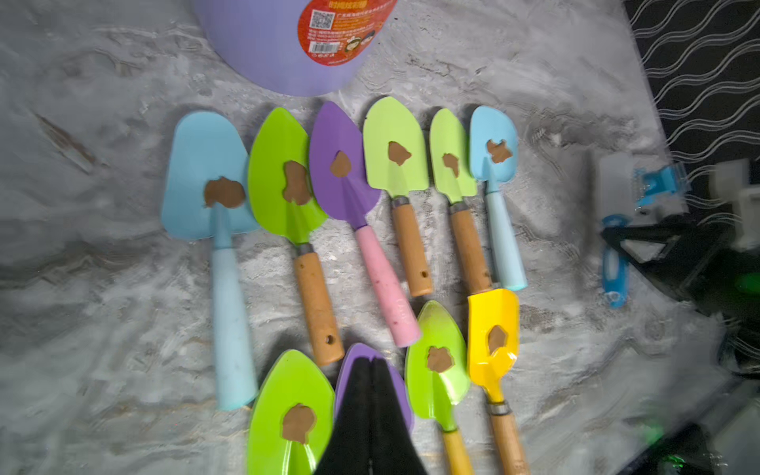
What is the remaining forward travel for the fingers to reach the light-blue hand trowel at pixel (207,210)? 13.4 cm.
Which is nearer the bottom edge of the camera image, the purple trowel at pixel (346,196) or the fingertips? The fingertips.
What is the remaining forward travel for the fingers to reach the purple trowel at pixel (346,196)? 17.4 cm.
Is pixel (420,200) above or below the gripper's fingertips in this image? Above.
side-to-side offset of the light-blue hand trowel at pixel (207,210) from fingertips Left by 13.5 cm.
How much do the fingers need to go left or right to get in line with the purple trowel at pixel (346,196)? Left by 2.6 cm.
